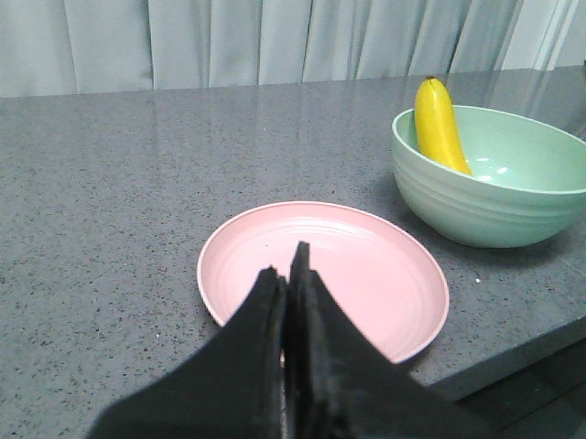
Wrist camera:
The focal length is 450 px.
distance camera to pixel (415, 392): 66 mm
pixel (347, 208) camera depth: 436 mm
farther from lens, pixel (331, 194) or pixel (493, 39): Pixel (493, 39)
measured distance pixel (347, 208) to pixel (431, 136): 123 mm
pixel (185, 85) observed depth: 786 mm
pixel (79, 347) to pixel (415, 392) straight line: 296 mm
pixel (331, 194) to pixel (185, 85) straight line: 409 mm
